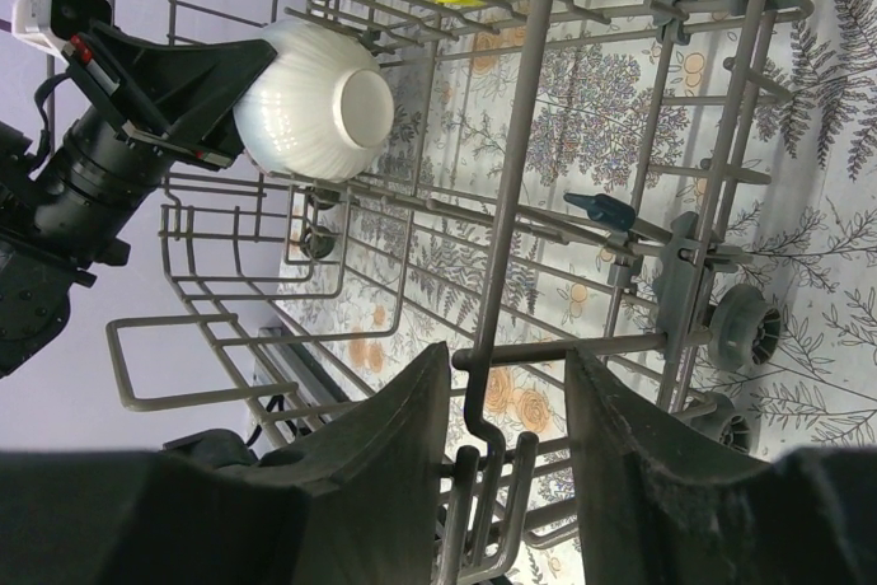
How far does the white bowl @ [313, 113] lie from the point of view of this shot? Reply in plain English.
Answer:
Roughly 0.359 m.
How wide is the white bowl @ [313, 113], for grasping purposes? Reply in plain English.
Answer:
I'd say 0.091 m.
